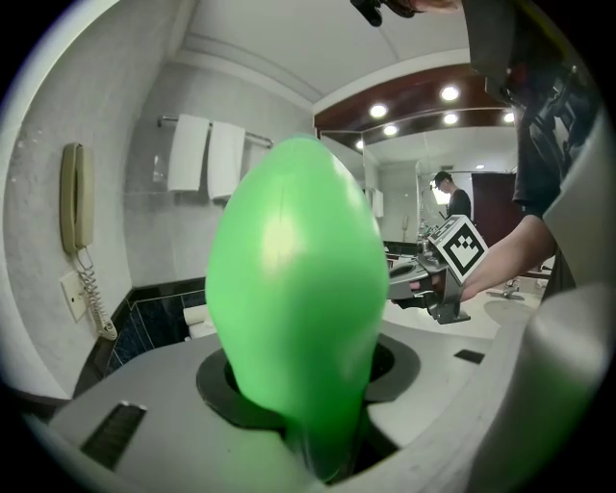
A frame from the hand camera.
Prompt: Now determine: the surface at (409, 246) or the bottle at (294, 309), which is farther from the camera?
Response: The surface at (409, 246)

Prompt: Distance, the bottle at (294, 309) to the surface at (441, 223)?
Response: 2.9 meters

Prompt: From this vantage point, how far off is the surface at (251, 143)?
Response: 0.7 meters

